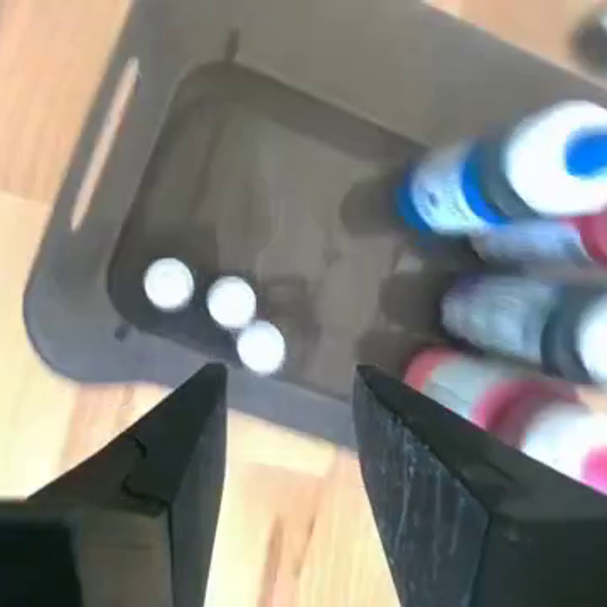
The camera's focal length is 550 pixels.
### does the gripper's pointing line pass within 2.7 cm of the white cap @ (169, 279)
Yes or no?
No.

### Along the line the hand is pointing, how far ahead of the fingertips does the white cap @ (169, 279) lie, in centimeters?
10.1

